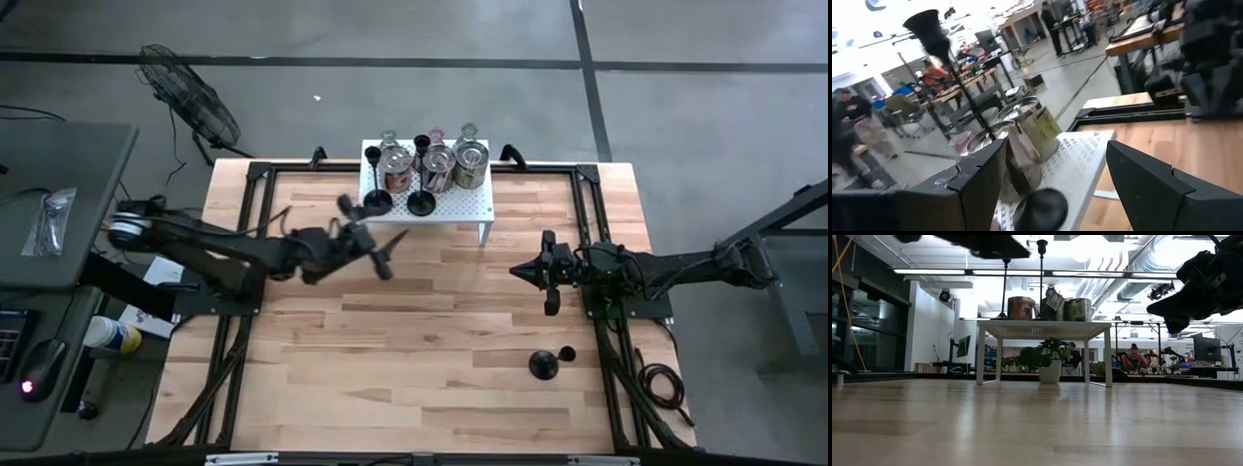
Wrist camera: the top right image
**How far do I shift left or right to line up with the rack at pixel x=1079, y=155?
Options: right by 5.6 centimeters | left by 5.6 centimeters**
right by 5.6 centimeters

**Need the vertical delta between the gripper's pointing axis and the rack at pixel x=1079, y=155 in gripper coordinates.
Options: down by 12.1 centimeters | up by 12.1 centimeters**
down by 12.1 centimeters

